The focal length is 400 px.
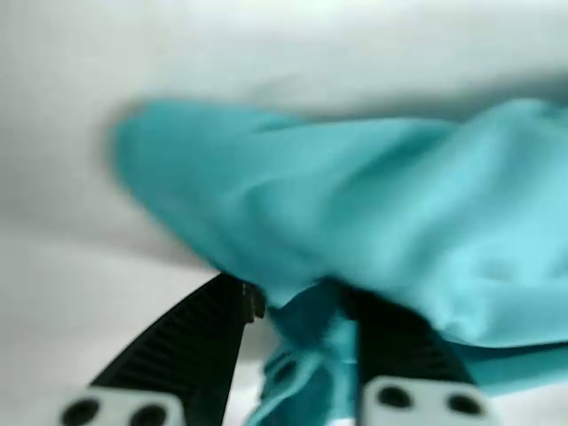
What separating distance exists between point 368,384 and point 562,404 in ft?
0.690

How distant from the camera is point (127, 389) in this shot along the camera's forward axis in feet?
0.259

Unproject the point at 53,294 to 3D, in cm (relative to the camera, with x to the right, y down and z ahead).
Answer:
(-6.6, 2.6, 12.2)

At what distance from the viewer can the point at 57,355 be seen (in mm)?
144

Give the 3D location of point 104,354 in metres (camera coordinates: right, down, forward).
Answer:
(-0.062, 0.053, 0.147)

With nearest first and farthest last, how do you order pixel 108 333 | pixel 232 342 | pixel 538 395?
1. pixel 232 342
2. pixel 108 333
3. pixel 538 395

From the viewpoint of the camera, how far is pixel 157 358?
0.285ft

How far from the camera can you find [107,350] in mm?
146

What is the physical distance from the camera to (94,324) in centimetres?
13.4

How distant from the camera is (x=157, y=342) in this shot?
0.091m

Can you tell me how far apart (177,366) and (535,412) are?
0.755 ft

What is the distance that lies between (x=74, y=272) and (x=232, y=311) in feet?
0.162

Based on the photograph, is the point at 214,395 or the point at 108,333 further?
the point at 108,333

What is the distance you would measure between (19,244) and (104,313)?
37 mm

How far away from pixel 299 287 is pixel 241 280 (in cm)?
1.7

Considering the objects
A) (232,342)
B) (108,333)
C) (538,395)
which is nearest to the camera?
(232,342)

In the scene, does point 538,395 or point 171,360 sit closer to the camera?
point 171,360

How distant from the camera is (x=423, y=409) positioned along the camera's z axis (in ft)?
0.239

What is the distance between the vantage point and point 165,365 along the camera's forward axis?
0.279 ft

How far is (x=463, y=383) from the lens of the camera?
81 mm

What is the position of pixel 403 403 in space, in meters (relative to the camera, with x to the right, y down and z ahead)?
(0.024, 0.037, 0.076)

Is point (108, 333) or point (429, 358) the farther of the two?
point (108, 333)
